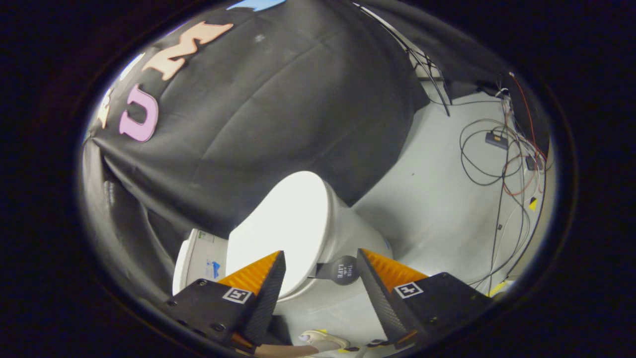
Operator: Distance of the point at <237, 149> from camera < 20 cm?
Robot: No.
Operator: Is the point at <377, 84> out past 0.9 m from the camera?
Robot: No.
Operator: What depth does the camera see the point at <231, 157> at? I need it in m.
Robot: 0.50 m.
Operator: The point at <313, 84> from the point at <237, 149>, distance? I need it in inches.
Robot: 14 in.
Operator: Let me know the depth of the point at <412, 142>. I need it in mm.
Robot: 518 mm.
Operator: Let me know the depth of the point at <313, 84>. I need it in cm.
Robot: 40 cm.
